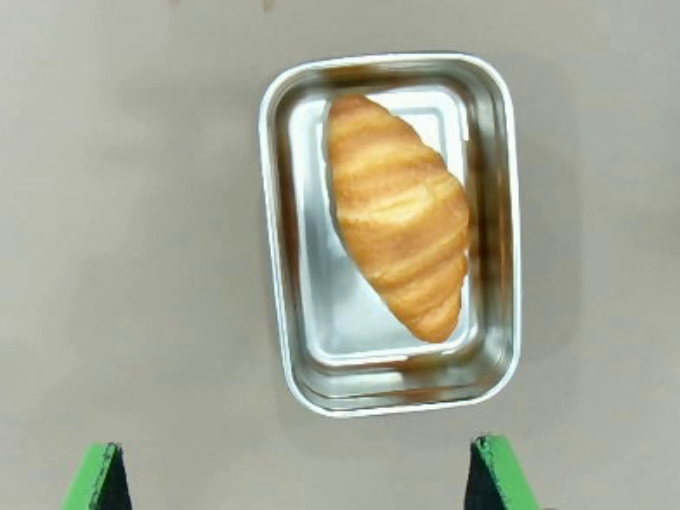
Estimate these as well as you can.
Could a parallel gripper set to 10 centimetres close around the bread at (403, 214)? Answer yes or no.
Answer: yes
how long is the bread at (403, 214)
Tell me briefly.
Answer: 12.9 centimetres or so.
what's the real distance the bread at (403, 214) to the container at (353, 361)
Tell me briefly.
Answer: approx 11.1 centimetres
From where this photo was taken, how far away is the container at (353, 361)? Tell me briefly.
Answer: About 38.5 centimetres from the camera.
